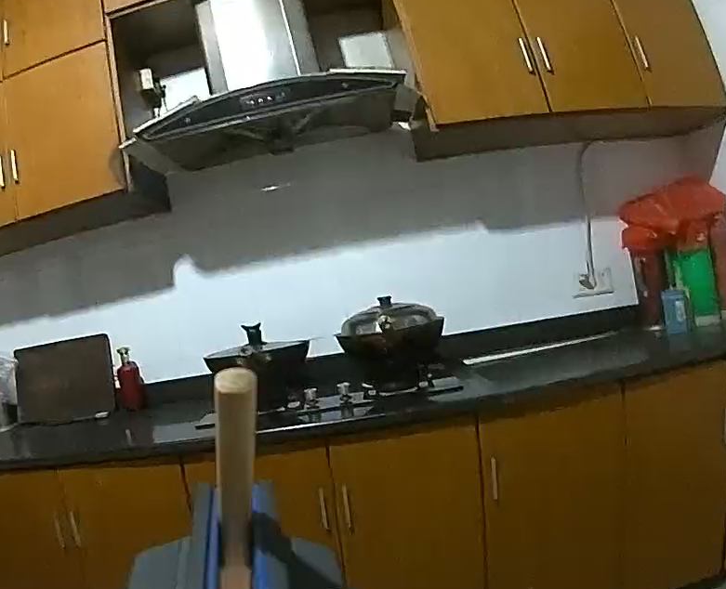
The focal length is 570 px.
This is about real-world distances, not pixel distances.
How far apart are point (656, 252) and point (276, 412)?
1.39 m

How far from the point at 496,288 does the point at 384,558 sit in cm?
99.0

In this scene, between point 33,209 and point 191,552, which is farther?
point 33,209

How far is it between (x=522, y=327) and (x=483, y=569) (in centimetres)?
85.3

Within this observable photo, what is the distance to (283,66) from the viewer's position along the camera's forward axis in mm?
1648

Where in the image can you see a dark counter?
[561, 359]

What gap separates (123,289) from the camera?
1933 millimetres

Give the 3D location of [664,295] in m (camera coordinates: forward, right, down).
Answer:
(1.706, 1.006, -0.023)

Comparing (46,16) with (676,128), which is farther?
(676,128)

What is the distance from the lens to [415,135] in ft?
6.08

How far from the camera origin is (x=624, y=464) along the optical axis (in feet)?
4.49

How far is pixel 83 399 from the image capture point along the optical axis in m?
1.85

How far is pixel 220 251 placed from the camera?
1943 millimetres

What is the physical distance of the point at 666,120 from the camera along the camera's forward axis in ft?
5.74

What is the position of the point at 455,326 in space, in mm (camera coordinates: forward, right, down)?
(1936, 316, 103)

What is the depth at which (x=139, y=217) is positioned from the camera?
1940mm

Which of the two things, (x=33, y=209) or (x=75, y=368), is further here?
(x=75, y=368)

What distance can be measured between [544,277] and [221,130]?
117.3cm
